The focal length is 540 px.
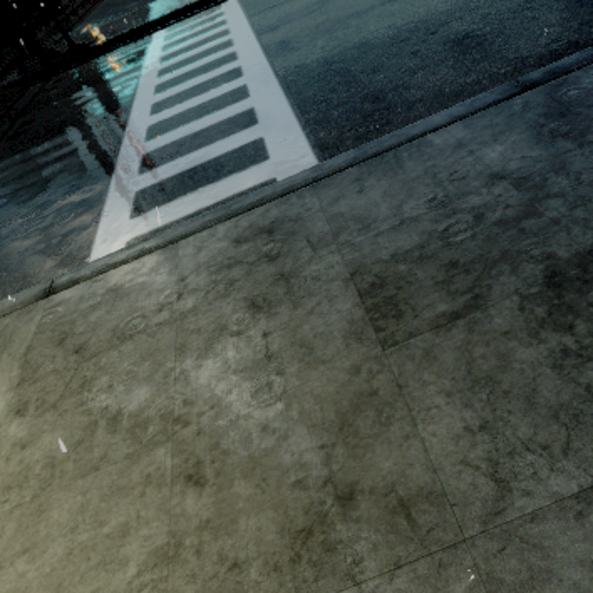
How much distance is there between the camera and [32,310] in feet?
17.7

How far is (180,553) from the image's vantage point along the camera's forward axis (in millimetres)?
2650

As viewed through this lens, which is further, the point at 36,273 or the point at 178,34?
the point at 178,34

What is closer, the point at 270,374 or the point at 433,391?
the point at 433,391

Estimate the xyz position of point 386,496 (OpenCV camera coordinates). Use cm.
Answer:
(42, 94, 242)

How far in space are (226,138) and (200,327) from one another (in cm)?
460

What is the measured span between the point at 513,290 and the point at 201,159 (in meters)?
5.53

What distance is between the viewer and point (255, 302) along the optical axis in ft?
13.3

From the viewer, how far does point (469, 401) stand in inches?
103

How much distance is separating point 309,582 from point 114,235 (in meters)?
5.38

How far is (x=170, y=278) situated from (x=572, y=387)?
3.45m

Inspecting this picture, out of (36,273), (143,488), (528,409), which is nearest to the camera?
(528,409)

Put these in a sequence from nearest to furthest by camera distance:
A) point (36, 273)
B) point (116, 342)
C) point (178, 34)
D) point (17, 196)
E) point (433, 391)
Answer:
point (433, 391) < point (116, 342) < point (36, 273) < point (17, 196) < point (178, 34)

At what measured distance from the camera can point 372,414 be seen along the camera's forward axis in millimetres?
2815

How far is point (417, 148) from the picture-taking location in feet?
16.2

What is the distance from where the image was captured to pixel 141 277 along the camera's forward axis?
5.07 meters

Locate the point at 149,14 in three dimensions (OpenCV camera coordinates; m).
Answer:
(-4.93, -9.72, 19.99)

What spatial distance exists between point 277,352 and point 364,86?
17.2 feet

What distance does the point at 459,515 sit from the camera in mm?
2207

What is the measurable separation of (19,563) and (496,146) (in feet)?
14.5

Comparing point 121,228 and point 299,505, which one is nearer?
point 299,505

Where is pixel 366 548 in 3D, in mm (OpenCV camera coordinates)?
(310, 1110, 2271)

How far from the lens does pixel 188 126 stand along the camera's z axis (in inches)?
358
